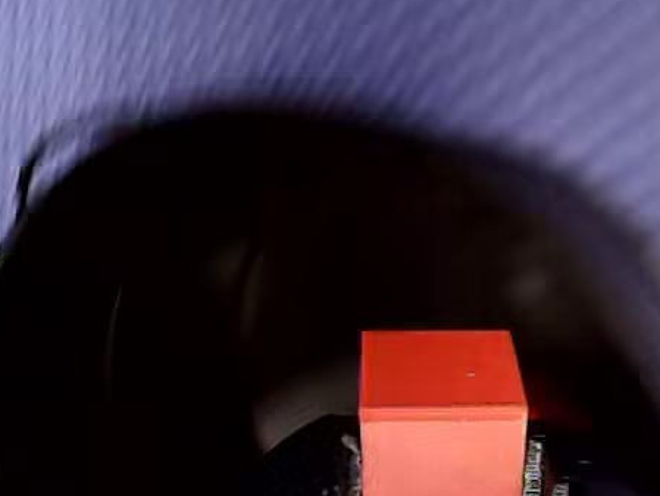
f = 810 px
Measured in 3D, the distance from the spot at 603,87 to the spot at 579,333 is 2.6 inches.
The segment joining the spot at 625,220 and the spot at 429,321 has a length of 2.5 inches.
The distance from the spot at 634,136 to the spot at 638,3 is 1.4 inches.
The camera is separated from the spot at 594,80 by 8.0 inches.
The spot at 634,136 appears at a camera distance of 7.8 inches.
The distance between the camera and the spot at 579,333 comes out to 8.3 inches.
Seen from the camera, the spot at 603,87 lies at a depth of 7.9 inches.
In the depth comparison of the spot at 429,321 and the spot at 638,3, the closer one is the spot at 638,3.
